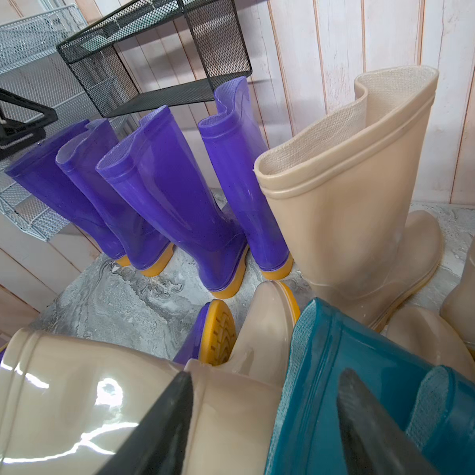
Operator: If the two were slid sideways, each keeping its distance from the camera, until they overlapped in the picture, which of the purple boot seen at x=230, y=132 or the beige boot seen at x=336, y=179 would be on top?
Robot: the beige boot
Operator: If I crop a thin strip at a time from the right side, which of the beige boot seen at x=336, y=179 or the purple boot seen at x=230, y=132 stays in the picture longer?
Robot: the purple boot
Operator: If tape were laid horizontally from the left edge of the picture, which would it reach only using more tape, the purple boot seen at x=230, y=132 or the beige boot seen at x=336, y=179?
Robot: the beige boot
